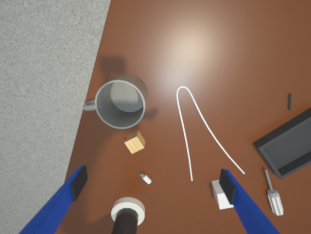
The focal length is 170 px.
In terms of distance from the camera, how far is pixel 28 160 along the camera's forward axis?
3.934 feet

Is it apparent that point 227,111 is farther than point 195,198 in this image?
No

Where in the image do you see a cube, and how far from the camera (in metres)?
[135, 141], 0.365 metres

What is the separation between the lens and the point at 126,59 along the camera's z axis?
0.339 m

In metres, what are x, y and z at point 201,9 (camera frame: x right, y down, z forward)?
(0.083, -0.193, 0.307)

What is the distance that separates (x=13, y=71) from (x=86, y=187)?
0.963 m

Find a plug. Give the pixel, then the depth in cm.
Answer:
(145,178), 42.0 cm

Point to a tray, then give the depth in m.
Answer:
[288, 147], 0.392 m

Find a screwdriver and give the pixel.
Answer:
(274, 197)

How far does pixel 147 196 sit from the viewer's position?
0.454 meters

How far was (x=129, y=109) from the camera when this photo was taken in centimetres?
36.9

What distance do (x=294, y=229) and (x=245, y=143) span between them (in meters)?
0.329

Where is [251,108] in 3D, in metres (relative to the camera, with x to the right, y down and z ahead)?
(0.208, -0.018, 0.367)

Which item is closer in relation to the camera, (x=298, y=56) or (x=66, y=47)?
(x=298, y=56)

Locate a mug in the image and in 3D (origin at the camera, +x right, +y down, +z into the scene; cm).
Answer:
(120, 102), at (-7.5, -3.2, 36.4)

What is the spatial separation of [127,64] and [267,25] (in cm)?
27.3

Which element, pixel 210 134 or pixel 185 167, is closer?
pixel 210 134

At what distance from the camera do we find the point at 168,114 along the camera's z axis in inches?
14.77

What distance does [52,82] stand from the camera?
1.011 m

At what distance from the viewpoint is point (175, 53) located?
0.333 meters

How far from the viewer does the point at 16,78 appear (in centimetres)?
100.8

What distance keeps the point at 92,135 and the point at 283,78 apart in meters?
0.426
